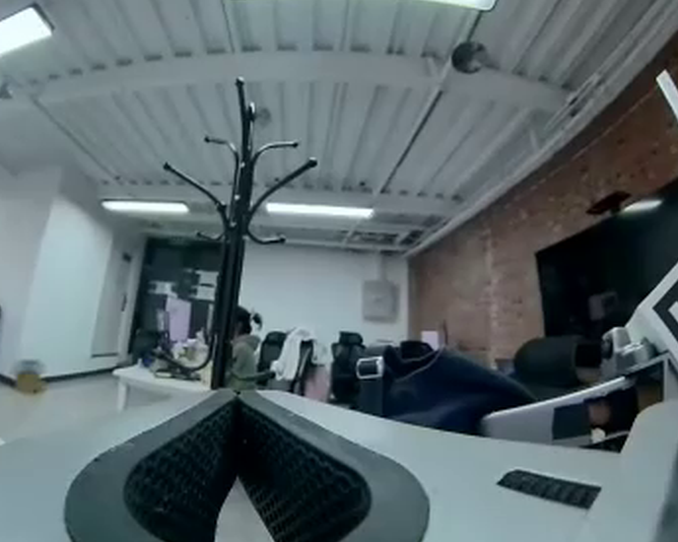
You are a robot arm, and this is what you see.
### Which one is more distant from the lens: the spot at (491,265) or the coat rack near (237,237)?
The more distant is the spot at (491,265).

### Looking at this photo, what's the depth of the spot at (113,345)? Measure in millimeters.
That's 3894 mm.

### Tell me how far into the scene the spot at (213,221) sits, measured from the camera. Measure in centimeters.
Maybe 431.6 cm.

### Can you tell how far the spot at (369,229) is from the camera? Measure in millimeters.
That's 4562 mm.

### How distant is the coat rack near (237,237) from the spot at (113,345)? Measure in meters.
Around 4.864 m, point to point.

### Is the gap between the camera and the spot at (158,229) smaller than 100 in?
No

